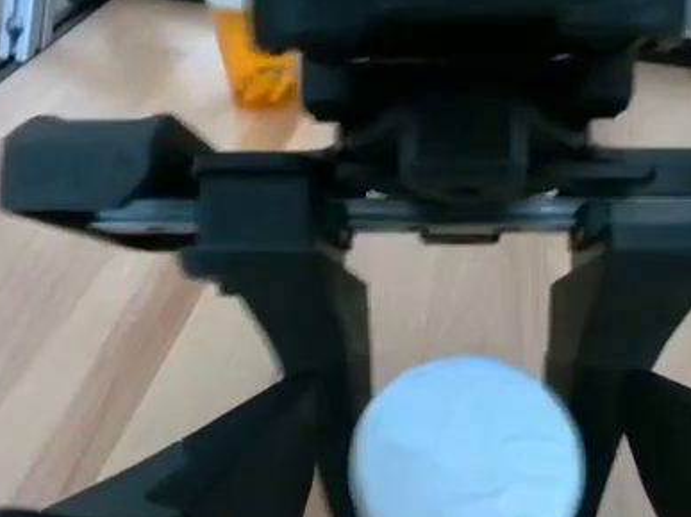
the orange bottle near <259, 73> left/right from fingers: 9.7 cm left
fingers to the orange bottle near <259, 73> forward along the tool axis: 24.5 cm
Up or down in image to aim the fingers at the orange bottle near <259, 73>: up
left-right and up-down from the gripper's centerline to the pale round cap near <466, 457>: 0.2 cm left, 0.5 cm down
